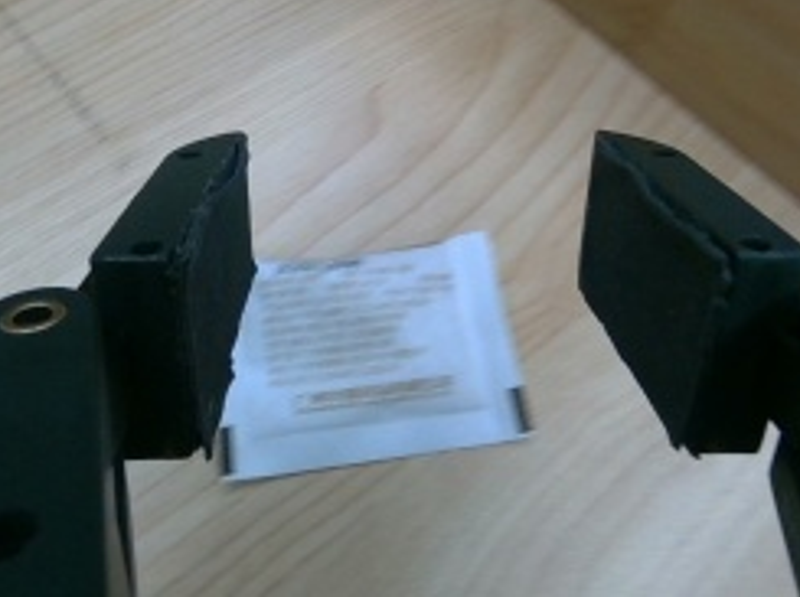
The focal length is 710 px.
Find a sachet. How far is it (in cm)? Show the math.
Position in the image: (383, 337)
Opposite edges: (348, 259), (377, 459)
Size in pixels = √((377 − 348)² + (459 − 259)²) = 202 px
Actual size ≈ 4.5 cm
Distance from the camera = focal length × actual size ÷ size in pixels = 710 × 4.5 ÷ 202 = 15.8 cm
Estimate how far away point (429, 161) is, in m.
0.193
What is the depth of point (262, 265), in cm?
17.2
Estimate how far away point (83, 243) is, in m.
0.172
